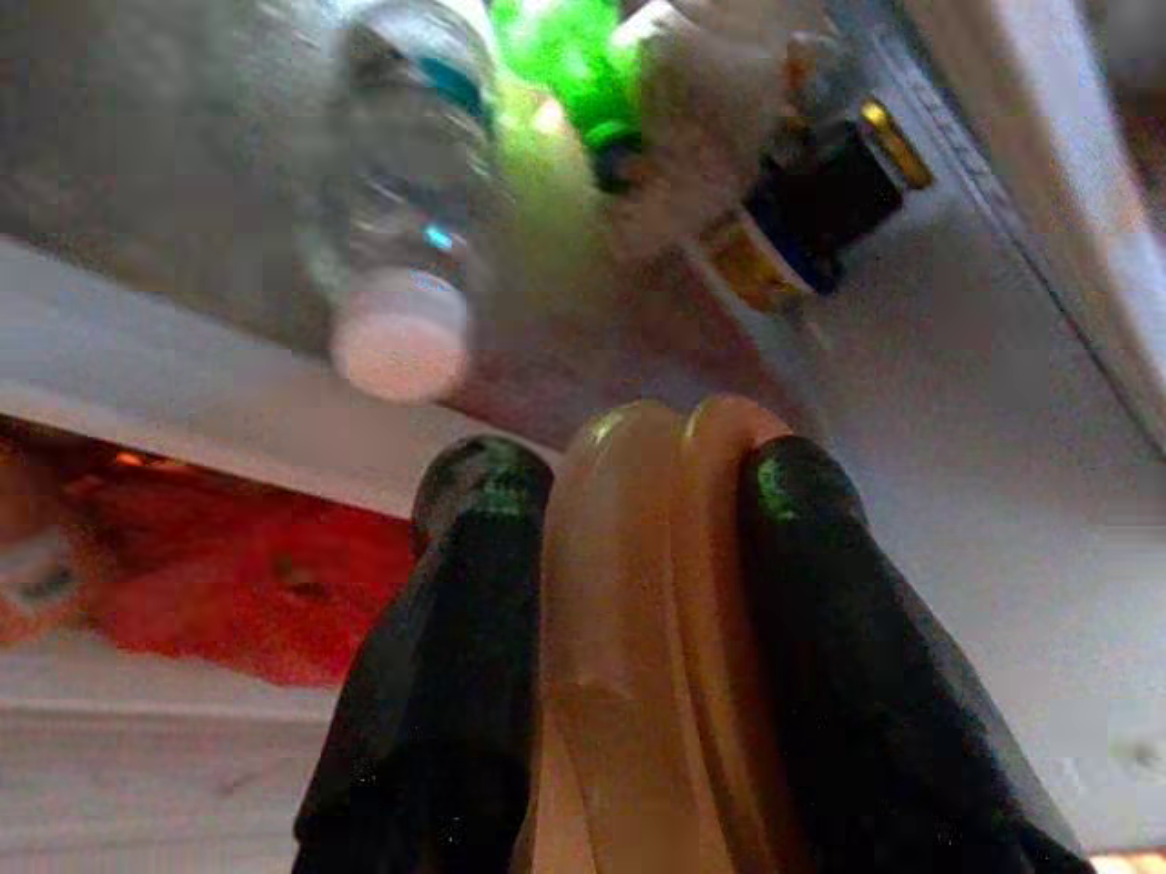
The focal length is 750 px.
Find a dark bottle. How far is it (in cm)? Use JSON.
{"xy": [848, 636], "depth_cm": 6.1}
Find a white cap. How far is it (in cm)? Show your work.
Pixel: (403, 326)
Edge pixels: (332, 333), (465, 338)
Size in the image = √((465 − 332)² + (338 − 333)²) = 133 px
True size ≈ 2.9 cm
Distance from the camera = focal length × true size ÷ size in the image = 750 × 2.9 ÷ 133 = 16.4 cm
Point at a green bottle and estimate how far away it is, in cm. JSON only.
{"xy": [552, 40], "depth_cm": 35.2}
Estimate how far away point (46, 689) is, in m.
0.33
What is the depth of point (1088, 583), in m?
0.37
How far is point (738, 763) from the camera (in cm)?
6.3
